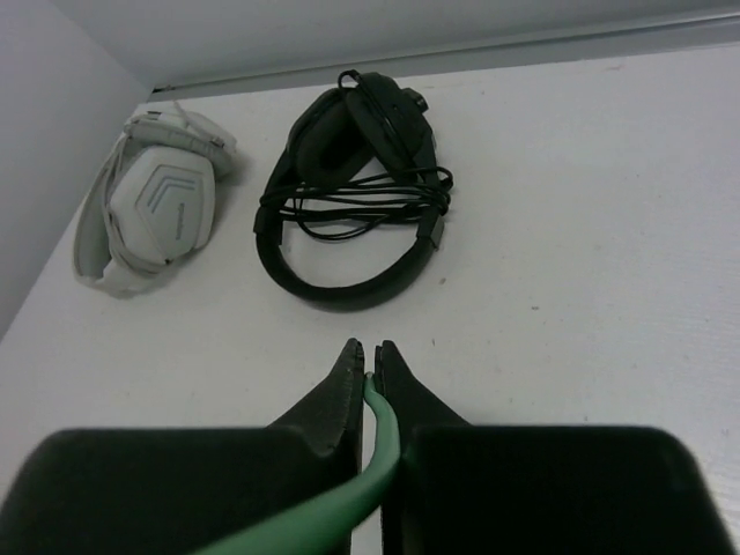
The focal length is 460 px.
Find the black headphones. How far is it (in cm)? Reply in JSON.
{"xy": [365, 120], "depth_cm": 33.5}
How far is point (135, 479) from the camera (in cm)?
3.2
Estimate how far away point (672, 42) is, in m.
0.344
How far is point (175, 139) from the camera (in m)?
0.424
